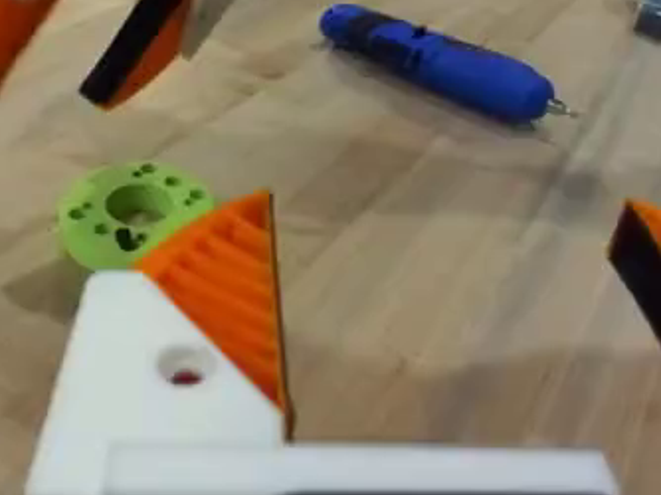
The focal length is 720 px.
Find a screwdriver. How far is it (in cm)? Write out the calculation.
Position in the image: (468, 74)
Endpoints: (322, 15), (574, 116)
Size in the image = √((574 − 322)² + (116 − 15)²) = 271 px
Actual size ≈ 22.7 cm
Distance from the camera = focal length × actual size ÷ size in the image = 720 × 22.7 ÷ 271 = 60.3 cm
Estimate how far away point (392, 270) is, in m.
0.423
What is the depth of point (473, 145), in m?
0.543
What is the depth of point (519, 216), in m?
0.478
